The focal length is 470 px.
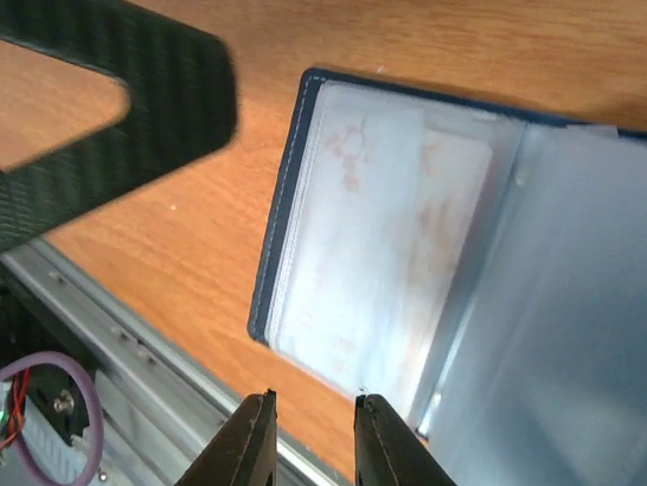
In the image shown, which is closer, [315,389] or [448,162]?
[448,162]

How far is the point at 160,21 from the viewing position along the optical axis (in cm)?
6.2

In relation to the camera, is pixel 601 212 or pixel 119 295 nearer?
pixel 601 212

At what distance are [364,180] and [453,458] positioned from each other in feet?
0.283

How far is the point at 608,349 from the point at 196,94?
0.104 meters

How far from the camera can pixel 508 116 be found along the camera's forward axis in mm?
120

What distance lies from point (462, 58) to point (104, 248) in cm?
21.2

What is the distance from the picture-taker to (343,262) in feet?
0.497

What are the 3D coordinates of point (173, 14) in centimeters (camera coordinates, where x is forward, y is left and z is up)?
(20.0, 6.5, 9.8)

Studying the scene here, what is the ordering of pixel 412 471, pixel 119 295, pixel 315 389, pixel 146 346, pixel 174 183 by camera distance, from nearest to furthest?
1. pixel 412 471
2. pixel 315 389
3. pixel 174 183
4. pixel 119 295
5. pixel 146 346

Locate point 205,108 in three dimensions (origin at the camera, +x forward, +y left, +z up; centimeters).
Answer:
(6.6, 1.7, 1.9)

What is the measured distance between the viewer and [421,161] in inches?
5.14

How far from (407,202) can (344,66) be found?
2.05 inches

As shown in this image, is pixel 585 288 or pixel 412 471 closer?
pixel 412 471

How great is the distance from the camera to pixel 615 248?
0.105 metres

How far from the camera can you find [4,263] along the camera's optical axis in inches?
13.32

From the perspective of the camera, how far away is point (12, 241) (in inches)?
2.46

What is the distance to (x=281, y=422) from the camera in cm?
19.0

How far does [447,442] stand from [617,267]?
2.71 inches

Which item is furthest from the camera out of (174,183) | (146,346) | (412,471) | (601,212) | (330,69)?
(146,346)

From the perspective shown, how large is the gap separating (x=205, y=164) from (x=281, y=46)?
6.0 centimetres

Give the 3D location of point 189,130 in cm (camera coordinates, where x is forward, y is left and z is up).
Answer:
(6.6, 1.9, 1.6)

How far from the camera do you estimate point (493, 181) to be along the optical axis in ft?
0.397
